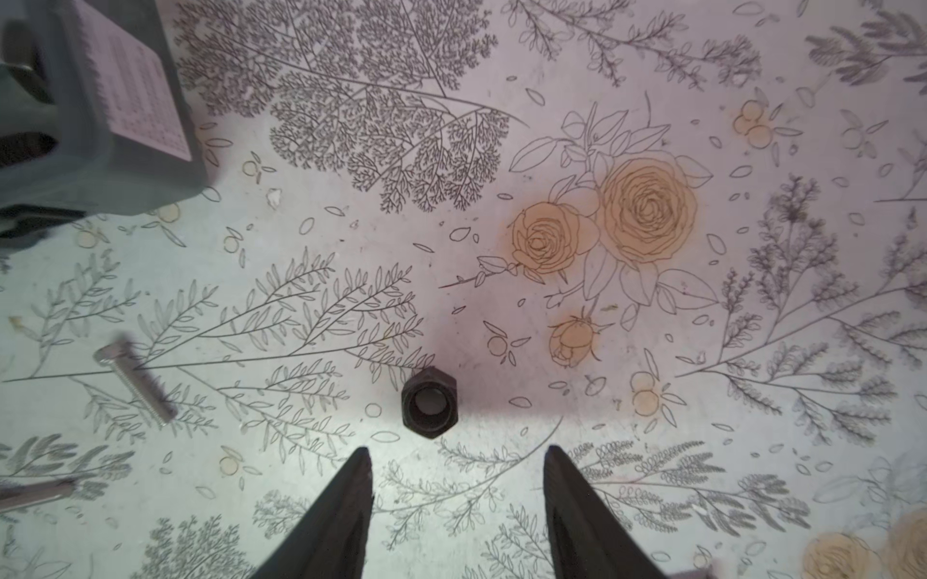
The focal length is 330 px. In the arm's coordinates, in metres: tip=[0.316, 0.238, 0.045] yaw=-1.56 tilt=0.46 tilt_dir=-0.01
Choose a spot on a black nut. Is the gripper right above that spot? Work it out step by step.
Black nut: at (429, 391)
Where the gripper would land: (459, 428)
Offset right in the picture ~ -0.012 m
Offset up in the picture ~ 0.012 m
Picture right, in the arm's axes = (cos(yaw), sin(yaw)) = (cos(-1.56), sin(-1.56)) = (0.011, -1.000)
Picture up, in the arm's axes = (-sin(yaw), cos(yaw)) = (1.000, 0.011)
Move = offset right * picture right + offset up * picture up = -0.012 * (0.011, -1.000) + 0.012 * (1.000, 0.011) = (0.012, 0.012) m
Goal = tip + move = (0.316, 0.238) + (0.012, 0.012) = (0.328, 0.250) m
Distance to move = sqrt(0.012**2 + 0.012**2) = 0.017 m
Lined up (within 0.02 m)? 0.017 < 0.02, so yes
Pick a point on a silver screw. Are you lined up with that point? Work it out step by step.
Silver screw: at (117, 363)
Where the gripper would land: (459, 428)
Offset right in the picture ~ -0.136 m
Offset up in the picture ~ 0.019 m
Picture right, in the arm's axes = (cos(yaw), sin(yaw)) = (cos(-1.56), sin(-1.56)) = (0.011, -1.000)
Picture up, in the arm's axes = (-sin(yaw), cos(yaw)) = (1.000, 0.011)
Move = offset right * picture right + offset up * picture up = -0.136 * (0.011, -1.000) + 0.019 * (1.000, 0.011) = (0.018, 0.136) m
Goal = tip + move = (0.316, 0.238) + (0.018, 0.136) = (0.334, 0.374) m
Distance to move = sqrt(0.018**2 + 0.136**2) = 0.137 m
Lined up (within 0.02 m)? 0.137 >= 0.02, so no
